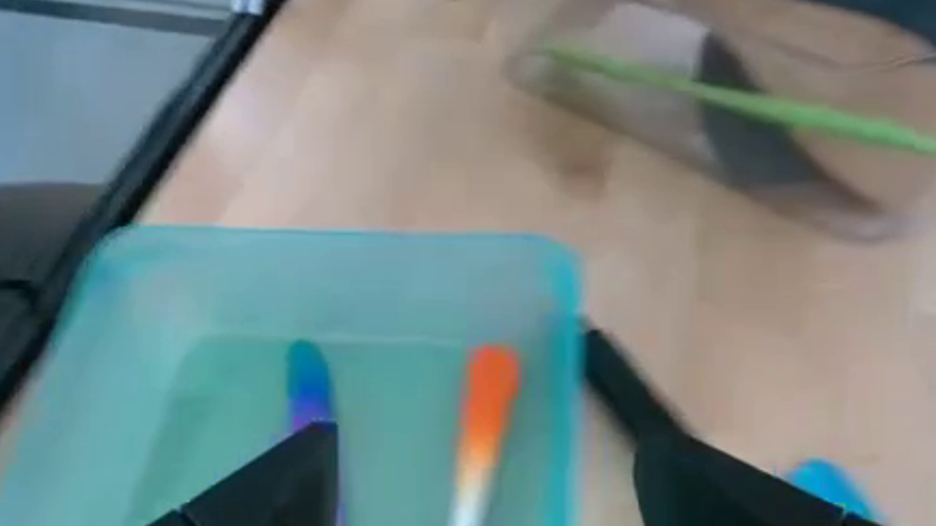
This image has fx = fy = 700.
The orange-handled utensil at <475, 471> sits 6.6 inches from the gripper's fingertips.
